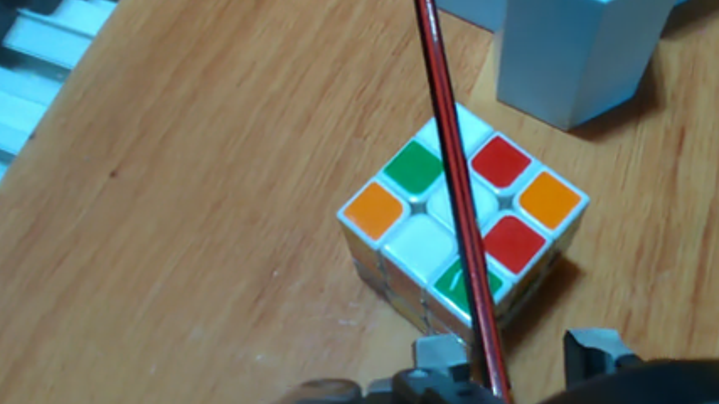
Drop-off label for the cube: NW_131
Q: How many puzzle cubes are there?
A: One
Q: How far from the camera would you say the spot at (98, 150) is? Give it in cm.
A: 31.6cm
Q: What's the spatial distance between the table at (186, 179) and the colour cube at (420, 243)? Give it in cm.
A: 12.1cm
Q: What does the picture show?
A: A colourful puzzle cube sits on a wooden surface beside a grey object, with a thin dark-red rod crossing in front of it and gripper parts at the bottom edge.
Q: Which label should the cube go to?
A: The cube should go to NW_131.
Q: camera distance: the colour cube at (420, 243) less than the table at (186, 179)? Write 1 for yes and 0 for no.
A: 1
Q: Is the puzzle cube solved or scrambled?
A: Scrambled
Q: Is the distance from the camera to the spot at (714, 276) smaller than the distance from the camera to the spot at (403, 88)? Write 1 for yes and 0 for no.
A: 1
